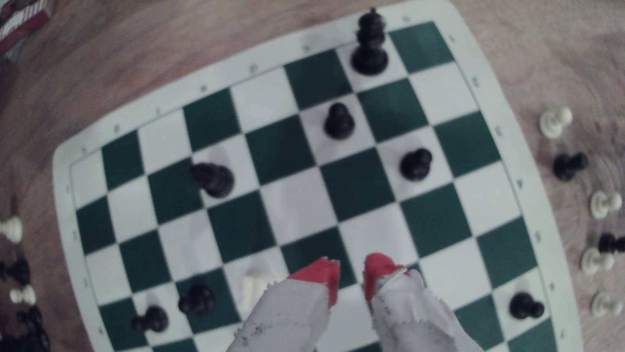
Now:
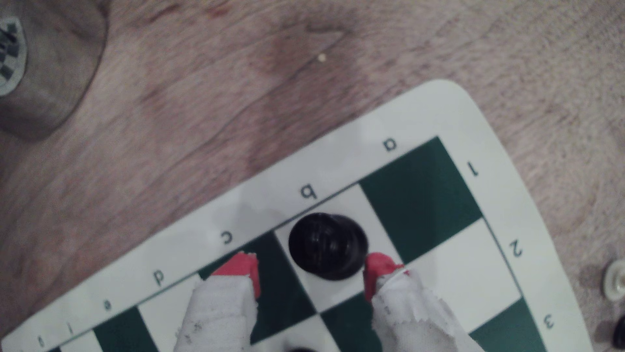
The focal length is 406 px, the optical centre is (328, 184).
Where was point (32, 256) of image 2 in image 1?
[135, 67]
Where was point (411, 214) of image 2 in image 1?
[414, 51]
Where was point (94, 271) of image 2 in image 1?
[199, 69]
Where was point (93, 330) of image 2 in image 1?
[183, 109]
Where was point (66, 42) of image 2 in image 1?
out of view
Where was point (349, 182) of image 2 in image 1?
hidden
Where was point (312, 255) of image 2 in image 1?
[368, 23]
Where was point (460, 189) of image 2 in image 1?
[443, 45]
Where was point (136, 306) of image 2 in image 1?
[229, 87]
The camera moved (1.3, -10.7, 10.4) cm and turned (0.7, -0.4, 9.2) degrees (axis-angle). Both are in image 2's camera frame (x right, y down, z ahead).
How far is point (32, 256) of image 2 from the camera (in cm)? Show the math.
In image 1: (135, 67)
Lens distortion: too large to triangulate
Depth by eye: about 16.8 cm
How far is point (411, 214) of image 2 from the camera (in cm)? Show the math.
In image 1: (414, 51)
Lens distortion: too large to triangulate
Depth by eye: about 15.2 cm
